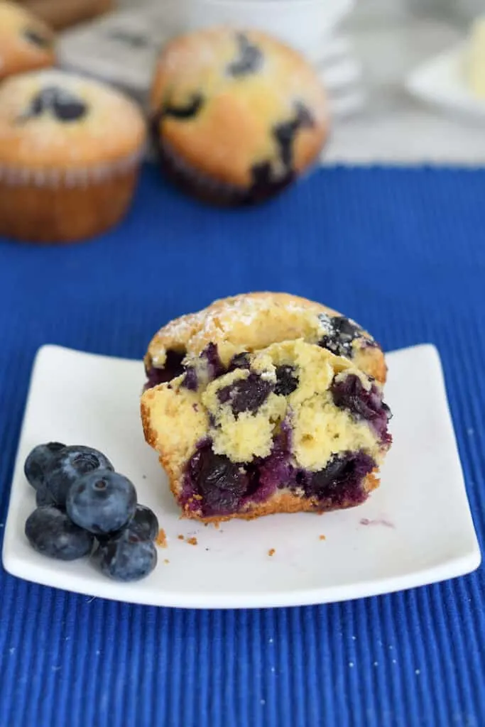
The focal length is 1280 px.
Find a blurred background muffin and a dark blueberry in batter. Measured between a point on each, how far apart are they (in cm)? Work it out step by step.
Blurred background muffin: pixel (236, 115), depth ≈ 49.8 cm
Dark blueberry in batter: pixel (217, 481), depth ≈ 34.3 cm
Gap across the image ≈ 12.8 cm
Depth gap = 49.8 − 34.3 = 15.5 cm
Distance = √(gap across the image² + depth gap²) = √(12.8² + 15.5²) = 20.1 cm
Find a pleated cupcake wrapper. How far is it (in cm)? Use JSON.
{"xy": [201, 175], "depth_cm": 52.2}
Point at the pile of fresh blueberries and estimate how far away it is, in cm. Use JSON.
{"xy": [88, 512], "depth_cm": 32.5}
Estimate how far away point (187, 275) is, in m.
0.488
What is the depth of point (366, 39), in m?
0.693
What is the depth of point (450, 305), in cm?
47.2
